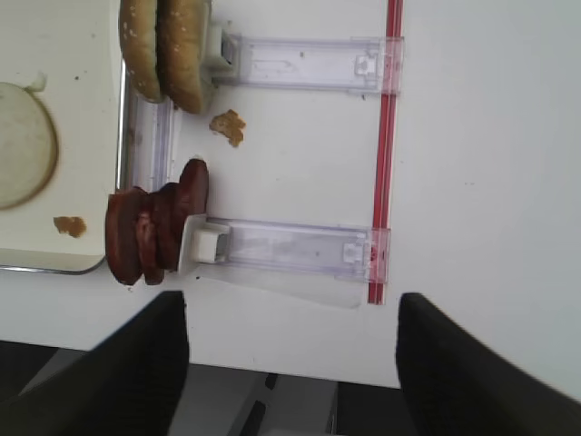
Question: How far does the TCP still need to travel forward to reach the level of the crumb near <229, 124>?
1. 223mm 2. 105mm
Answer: 1. 223mm

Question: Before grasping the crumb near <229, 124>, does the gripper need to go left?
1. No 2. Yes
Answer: 2. Yes

